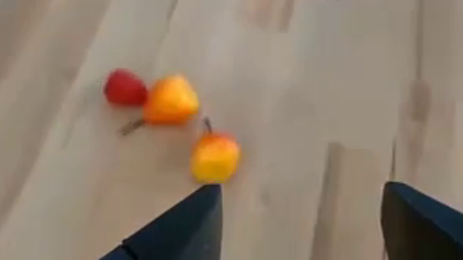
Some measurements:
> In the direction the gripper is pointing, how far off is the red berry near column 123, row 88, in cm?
approx. 19.3 cm
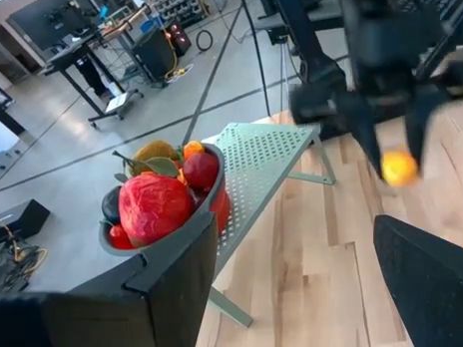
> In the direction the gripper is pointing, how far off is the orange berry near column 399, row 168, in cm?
approx. 17.3 cm
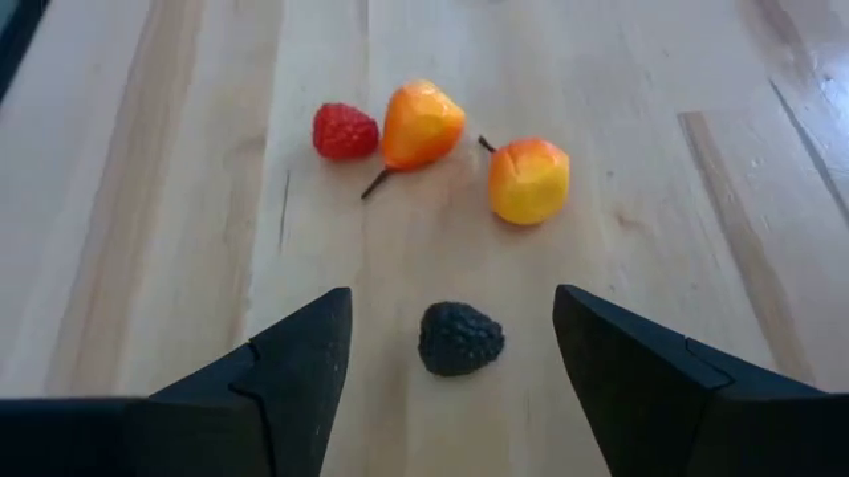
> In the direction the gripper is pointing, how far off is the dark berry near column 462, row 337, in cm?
approx. 1.6 cm
